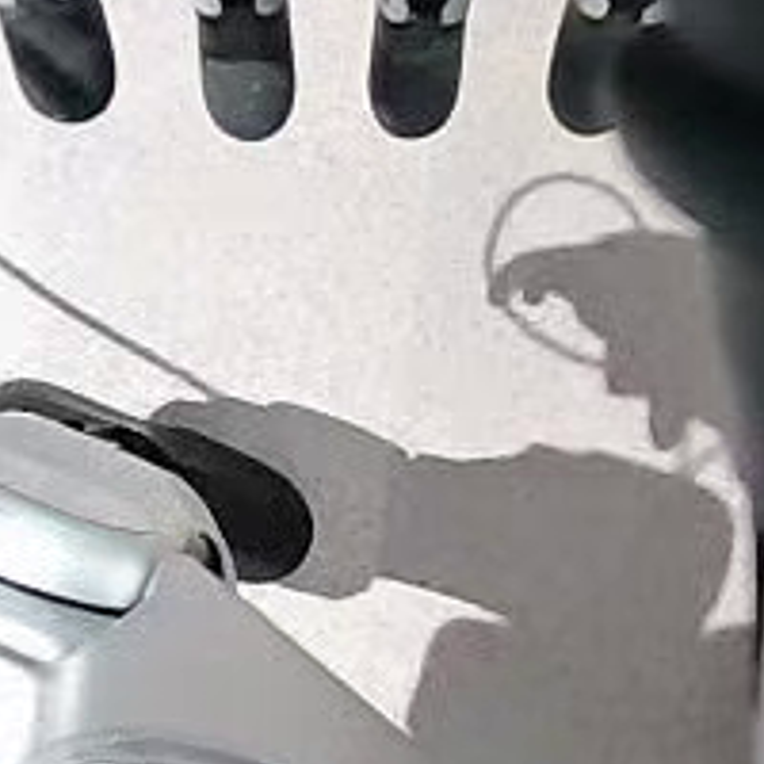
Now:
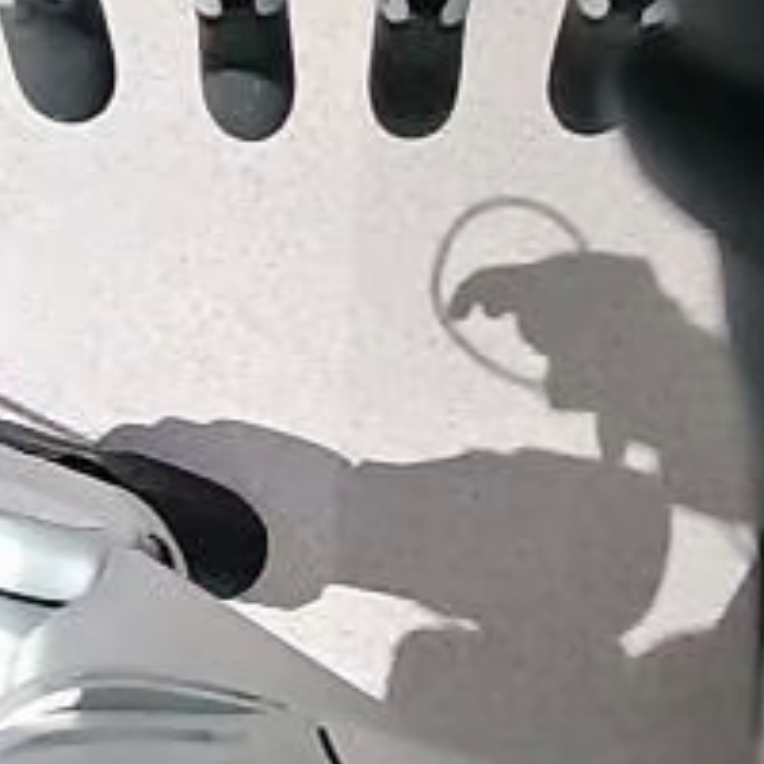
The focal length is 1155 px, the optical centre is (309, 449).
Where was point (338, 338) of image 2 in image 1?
[400, 324]
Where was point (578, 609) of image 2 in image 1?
[628, 617]
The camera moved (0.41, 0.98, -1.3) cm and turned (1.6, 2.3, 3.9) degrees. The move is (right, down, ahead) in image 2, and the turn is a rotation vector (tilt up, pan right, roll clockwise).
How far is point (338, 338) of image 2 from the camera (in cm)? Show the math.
In image 1: (400, 324)
Lens distortion: small
Without the rotation = (400, 324) rotated by (-1.6, -2.3, -3.9) degrees = (346, 352)
Shift in y = 352 - 338 = 14 px
Pixels from centre = 352 - 449 = -97 px
Depth = (focal length × move down - pixels from centre × move ahead) / shift = (1155 × 0.98 - (-97) × (-1.3)) / 14 = (1131.9 - 126.1) / 14 = 1005.8 / 14 = 71.8 cm
